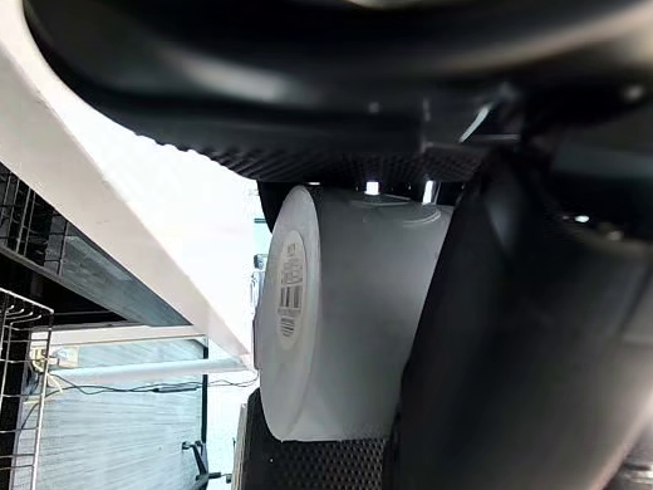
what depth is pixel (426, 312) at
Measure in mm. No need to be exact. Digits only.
63
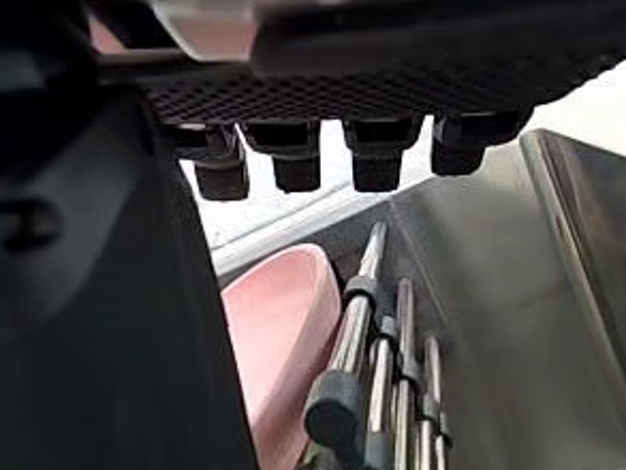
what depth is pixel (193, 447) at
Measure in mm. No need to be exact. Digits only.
60
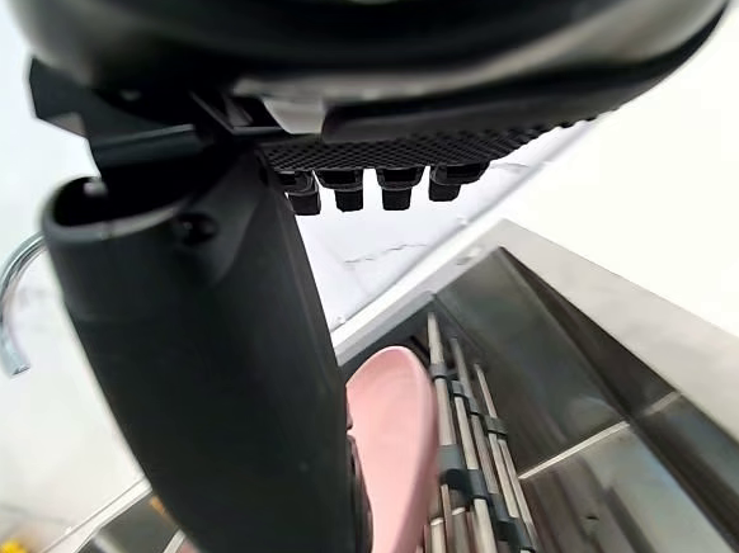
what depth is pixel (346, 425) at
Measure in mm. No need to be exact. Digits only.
75
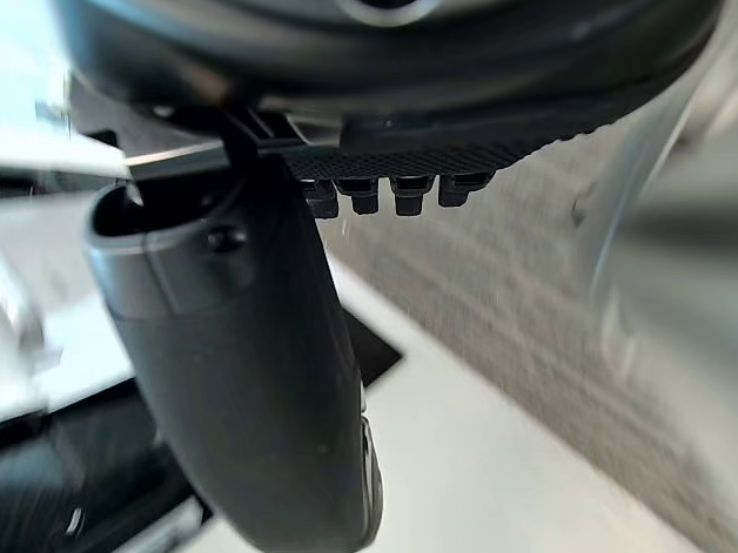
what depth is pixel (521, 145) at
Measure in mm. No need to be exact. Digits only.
60
